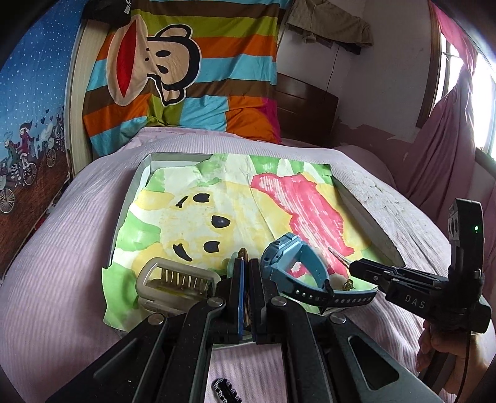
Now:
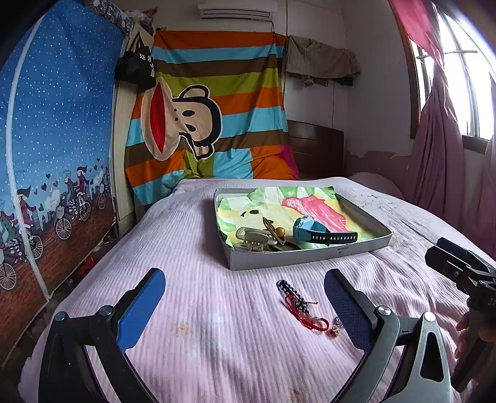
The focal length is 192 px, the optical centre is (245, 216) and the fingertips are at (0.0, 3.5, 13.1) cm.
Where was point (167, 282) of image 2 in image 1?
out of view
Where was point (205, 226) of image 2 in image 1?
[103, 238]
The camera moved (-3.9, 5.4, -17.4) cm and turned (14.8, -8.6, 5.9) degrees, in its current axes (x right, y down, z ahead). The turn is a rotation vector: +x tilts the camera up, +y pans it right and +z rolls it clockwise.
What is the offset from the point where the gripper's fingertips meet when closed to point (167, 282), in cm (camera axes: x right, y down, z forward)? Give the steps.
In image 1: out of view, so can't triangulate
Depth by eye ≈ 18.6 cm
Right of the camera ≈ -8.4 cm
Down from the camera ≈ 7.2 cm
Offset = (right, down, depth) - fingertips = (-8.4, 7.2, 18.6) - (0.0, 3.5, 13.1) = (-8.4, 3.7, 5.5) cm
Between the fingers? no
